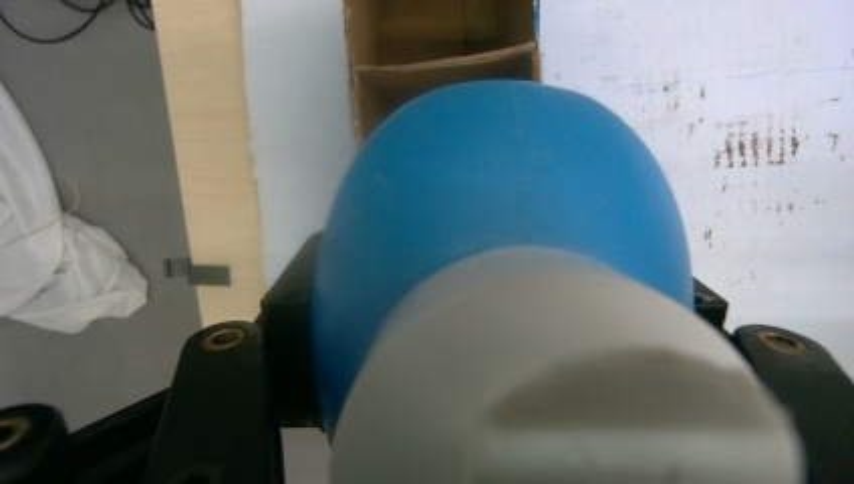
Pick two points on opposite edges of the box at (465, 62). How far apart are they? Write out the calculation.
Real size: about 9.7 cm
Edge pixels: (349, 70), (538, 57)
Size in pixels = sqrt((538 - 349)^2 + (70 - 57)^2) = 189 px
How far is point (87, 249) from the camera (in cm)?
110.0
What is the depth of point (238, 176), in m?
0.419
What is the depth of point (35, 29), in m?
1.025
